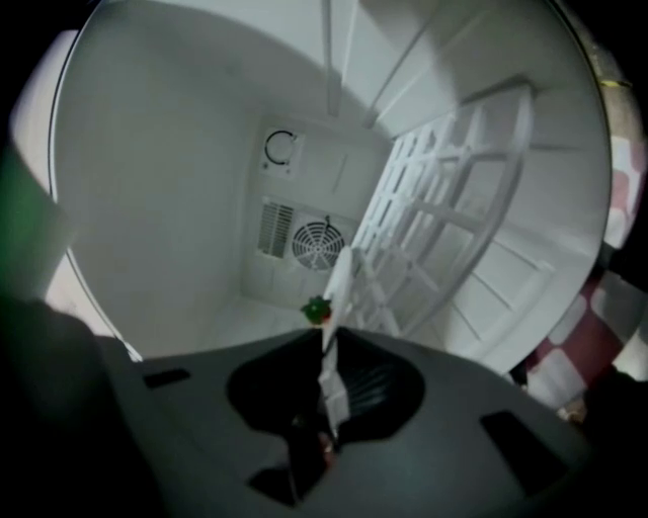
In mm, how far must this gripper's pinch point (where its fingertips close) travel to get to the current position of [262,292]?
220

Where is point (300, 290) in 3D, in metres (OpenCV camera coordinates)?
(-0.051, 0.066, 0.282)

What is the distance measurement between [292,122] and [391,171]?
0.453 feet

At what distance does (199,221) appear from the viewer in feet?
0.441

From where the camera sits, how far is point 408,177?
107 mm

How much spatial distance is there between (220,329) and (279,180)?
0.263 meters

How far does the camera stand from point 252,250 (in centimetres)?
24.4

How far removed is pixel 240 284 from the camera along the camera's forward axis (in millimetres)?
279

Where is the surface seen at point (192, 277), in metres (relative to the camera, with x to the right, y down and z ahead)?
(-0.159, 0.026, 0.145)

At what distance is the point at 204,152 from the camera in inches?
4.01

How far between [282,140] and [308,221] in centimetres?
11.6

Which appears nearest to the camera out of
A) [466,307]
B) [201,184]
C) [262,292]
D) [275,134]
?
[201,184]

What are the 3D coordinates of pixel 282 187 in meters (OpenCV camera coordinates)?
(-0.062, -0.095, 0.197)

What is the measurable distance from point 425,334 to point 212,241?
390 mm

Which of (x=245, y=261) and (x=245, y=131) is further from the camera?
(x=245, y=261)

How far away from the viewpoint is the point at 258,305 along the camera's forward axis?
29.2 cm

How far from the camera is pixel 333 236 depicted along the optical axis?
21.9 centimetres

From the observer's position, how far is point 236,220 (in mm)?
208

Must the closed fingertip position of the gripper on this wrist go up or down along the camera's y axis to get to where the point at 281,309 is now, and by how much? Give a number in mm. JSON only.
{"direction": "down", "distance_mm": 59}

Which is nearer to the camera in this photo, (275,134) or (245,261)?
(275,134)

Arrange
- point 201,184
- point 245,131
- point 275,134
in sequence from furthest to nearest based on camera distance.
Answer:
point 275,134 → point 245,131 → point 201,184

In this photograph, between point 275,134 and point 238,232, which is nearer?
point 275,134

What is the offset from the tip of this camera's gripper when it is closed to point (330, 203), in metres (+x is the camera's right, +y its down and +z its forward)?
(0.012, -0.127, 0.100)

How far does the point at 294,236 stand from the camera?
0.734 feet

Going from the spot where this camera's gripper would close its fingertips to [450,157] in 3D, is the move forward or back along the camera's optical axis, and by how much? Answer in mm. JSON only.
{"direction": "back", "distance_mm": 44}

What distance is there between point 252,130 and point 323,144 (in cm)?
9.5

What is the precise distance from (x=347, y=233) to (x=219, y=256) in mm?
190
